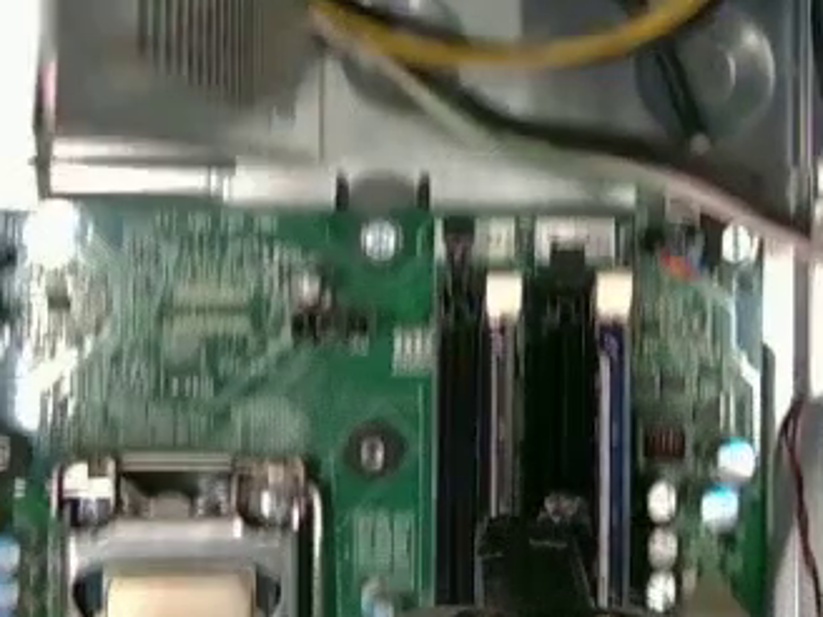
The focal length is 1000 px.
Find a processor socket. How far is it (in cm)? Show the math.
Location: (194, 545)
Endpoints: (62, 589), (320, 579)
Apparent size = sqrt((320 - 62)^2 + (589 - 579)^2) = 258 px
Actual size: about 5.1 cm
Depth = focal length * actual size / apparent size = 1000 * 5.1 / 258 = 19.8 cm
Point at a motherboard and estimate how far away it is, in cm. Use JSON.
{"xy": [8, 467], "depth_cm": 20.0}
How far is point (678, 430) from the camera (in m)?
0.200
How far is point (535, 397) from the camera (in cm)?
19.9
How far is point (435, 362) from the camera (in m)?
0.204
